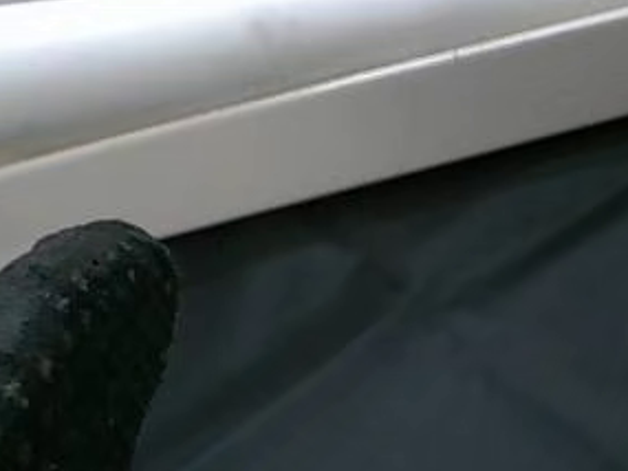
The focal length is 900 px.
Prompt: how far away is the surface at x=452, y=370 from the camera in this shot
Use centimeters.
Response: 20.5

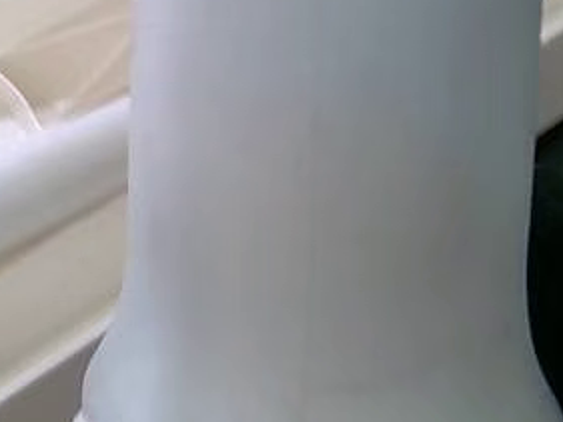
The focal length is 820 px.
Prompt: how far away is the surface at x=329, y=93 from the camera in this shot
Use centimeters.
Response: 6.2

